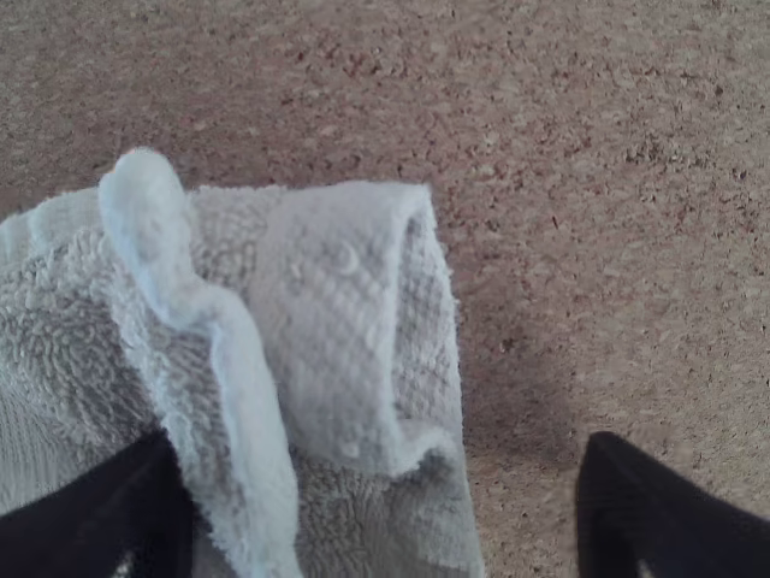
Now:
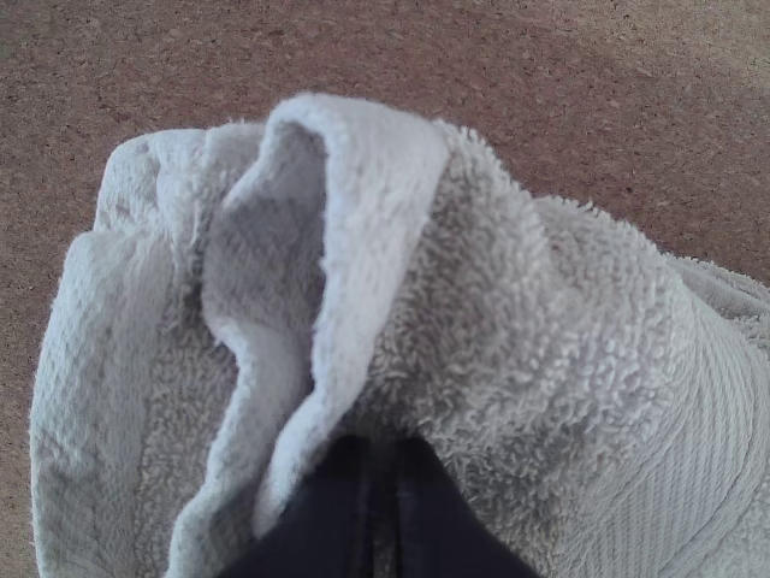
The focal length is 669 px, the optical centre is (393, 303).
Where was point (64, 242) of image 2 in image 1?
out of view
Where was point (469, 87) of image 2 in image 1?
out of view
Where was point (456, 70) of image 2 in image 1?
out of view
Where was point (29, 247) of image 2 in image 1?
out of view
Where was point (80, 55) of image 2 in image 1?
out of view
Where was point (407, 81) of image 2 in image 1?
out of view
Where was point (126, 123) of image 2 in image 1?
out of view
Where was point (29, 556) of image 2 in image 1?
out of view
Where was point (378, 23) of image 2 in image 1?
out of view
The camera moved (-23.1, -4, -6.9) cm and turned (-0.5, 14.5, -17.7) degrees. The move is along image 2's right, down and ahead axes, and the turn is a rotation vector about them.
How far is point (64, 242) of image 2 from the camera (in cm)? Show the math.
Same point in image 1: out of view, so can't triangulate
Depth by eye ≈ 11.8 cm
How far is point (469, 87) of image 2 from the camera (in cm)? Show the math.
Same point in image 1: out of view, so can't triangulate
Depth by eye ≈ 12.5 cm
